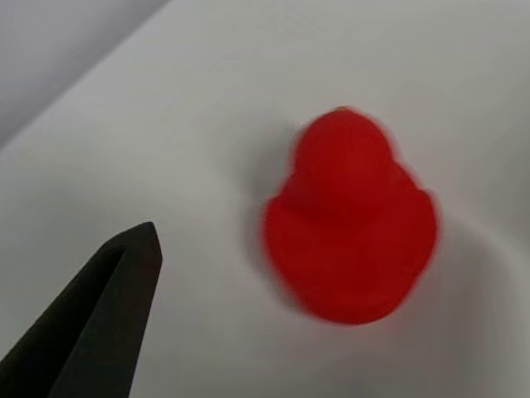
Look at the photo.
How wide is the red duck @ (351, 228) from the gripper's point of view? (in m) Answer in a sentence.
The breadth of the red duck @ (351, 228) is about 0.045 metres.
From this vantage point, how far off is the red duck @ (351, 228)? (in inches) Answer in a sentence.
In camera coordinates, the red duck @ (351, 228) has a depth of 6.5 inches.
